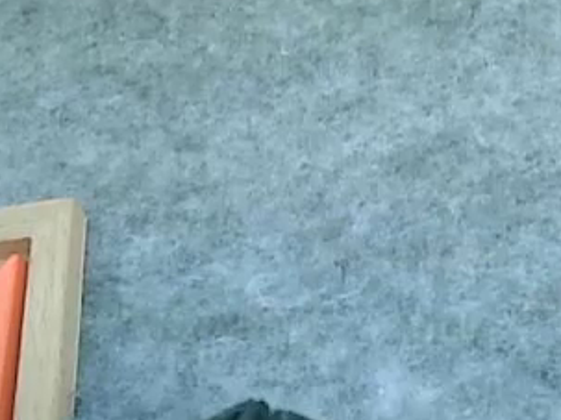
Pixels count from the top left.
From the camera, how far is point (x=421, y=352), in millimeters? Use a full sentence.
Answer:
Along the camera's viewing axis, point (x=421, y=352) is 174 millimeters out.
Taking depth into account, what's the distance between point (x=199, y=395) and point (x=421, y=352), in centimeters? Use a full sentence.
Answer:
The distance separating point (x=199, y=395) and point (x=421, y=352) is roughly 4.9 centimeters.
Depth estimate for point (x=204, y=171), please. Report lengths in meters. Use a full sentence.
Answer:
From the lens, point (x=204, y=171) is about 0.210 meters away.
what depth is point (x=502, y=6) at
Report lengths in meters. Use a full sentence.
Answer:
Relative to the camera, point (x=502, y=6) sits at a depth of 0.221 meters.
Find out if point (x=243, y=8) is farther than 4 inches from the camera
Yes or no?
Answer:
yes
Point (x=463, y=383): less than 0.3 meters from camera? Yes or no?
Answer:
yes
